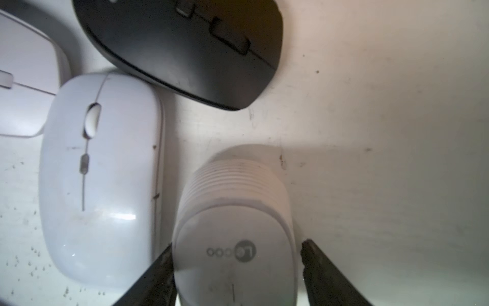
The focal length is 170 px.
Prompt: To correct an aim that landed on the ribbed white mouse seen at (235, 224) when the smooth white mouse seen at (100, 179) was the target, which way in the image should it move, right or left?
Response: left

Prompt: Starting at the ribbed white mouse seen at (235, 224) and applying the offset to the smooth white mouse seen at (100, 179) twice, on which side of the smooth white mouse seen at (100, 179) do you land, right or left?
Response: left

